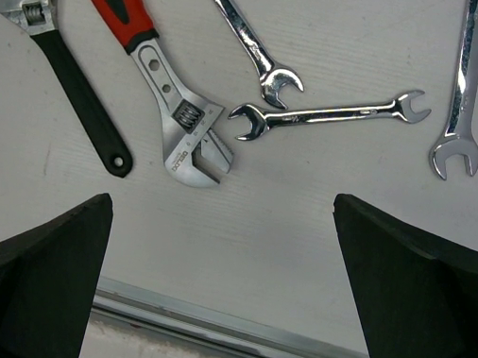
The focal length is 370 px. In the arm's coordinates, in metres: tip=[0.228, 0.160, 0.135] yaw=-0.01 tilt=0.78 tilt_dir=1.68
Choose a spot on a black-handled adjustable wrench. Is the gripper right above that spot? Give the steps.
Black-handled adjustable wrench: at (30, 8)
Where the gripper would land: (244, 162)
Error right in the image ≈ -0.165 m
Error up in the image ≈ 0.122 m
Image right, in the arm's axes = (cos(yaw), sin(yaw)) = (cos(-0.01), sin(-0.01)) = (1.000, -0.010)
Image up, in the arm's axes = (-sin(yaw), cos(yaw)) = (0.010, 1.000)
Move = error right · image right + error up · image up = -0.165 · (1.000, -0.010) + 0.122 · (0.010, 1.000) = (-0.164, 0.124) m
Target = tip + move = (0.228, 0.160) + (-0.164, 0.124) = (0.064, 0.284) m
Distance to move = √((-0.164)² + 0.124²) = 0.206 m
Lined up (within 0.02 m)? 0.206 ≥ 0.02, so no
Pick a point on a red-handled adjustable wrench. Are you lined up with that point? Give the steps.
Red-handled adjustable wrench: at (188, 114)
Where the gripper would land: (244, 162)
Error right in the image ≈ -0.041 m
Error up in the image ≈ 0.038 m
Image right, in the arm's axes = (cos(yaw), sin(yaw)) = (cos(-0.01), sin(-0.01)) = (1.000, -0.010)
Image up, in the arm's axes = (-sin(yaw), cos(yaw)) = (0.010, 1.000)
Move = error right · image right + error up · image up = -0.041 · (1.000, -0.010) + 0.038 · (0.010, 1.000) = (-0.041, 0.038) m
Target = tip + move = (0.228, 0.160) + (-0.041, 0.038) = (0.187, 0.198) m
Distance to move = √((-0.041)² + 0.038²) = 0.056 m
Lined up (within 0.02 m)? 0.056 ≥ 0.02, so no
